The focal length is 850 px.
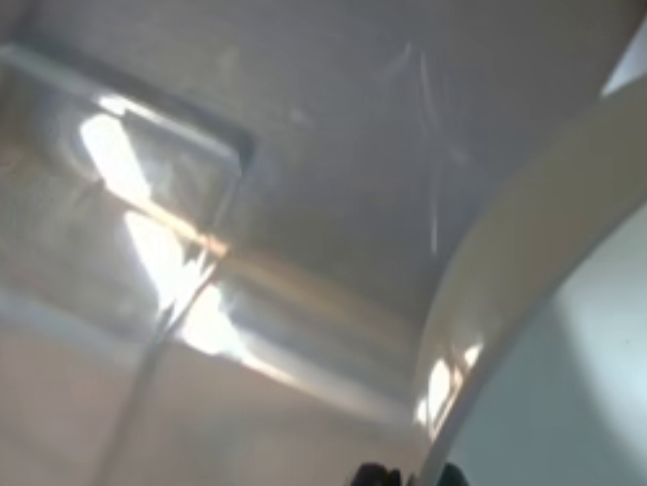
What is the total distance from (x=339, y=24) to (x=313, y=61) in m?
0.012

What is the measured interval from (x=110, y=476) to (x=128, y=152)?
0.115m

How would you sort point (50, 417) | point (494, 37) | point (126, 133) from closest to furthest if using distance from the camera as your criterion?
1. point (494, 37)
2. point (126, 133)
3. point (50, 417)

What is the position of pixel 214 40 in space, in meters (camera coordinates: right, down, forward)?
(-0.028, -0.053, 0.221)

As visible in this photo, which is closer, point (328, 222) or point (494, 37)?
point (494, 37)

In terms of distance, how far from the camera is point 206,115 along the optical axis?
0.230 m

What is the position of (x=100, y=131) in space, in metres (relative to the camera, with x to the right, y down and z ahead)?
(-0.060, -0.031, 0.235)

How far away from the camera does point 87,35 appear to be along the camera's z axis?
0.225 metres

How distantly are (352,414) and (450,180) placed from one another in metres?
0.083

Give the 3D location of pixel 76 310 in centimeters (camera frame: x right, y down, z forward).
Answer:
(-7.3, 2.0, 26.1)

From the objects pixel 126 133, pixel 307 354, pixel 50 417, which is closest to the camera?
pixel 126 133

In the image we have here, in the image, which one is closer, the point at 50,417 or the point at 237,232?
the point at 237,232

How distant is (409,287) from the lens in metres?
0.244

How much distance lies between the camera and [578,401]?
13.8 centimetres

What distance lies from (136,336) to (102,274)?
2.2 cm

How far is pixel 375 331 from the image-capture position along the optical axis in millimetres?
251

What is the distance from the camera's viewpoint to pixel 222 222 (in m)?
0.242

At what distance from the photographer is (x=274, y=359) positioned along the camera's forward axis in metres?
0.259

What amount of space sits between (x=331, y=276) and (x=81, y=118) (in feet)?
0.267

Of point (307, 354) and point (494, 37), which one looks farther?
point (307, 354)

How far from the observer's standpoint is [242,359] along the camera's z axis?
0.261 metres

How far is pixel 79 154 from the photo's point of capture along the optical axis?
23.9 cm

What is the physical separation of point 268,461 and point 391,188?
0.103 meters
